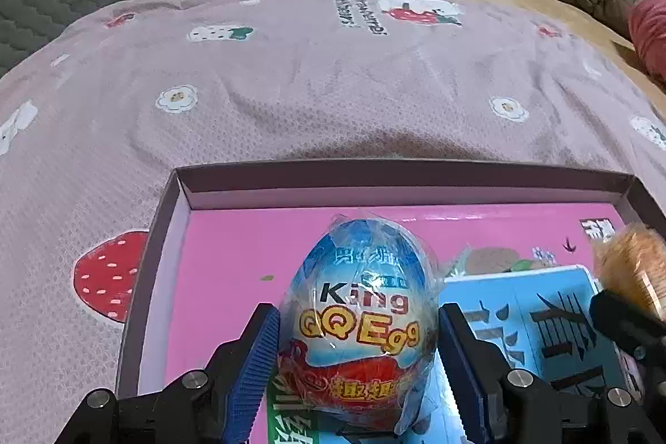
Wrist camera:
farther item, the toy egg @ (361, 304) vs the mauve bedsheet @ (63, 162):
the mauve bedsheet
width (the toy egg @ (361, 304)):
50 millimeters
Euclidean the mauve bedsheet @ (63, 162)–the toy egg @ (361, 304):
253 millimeters
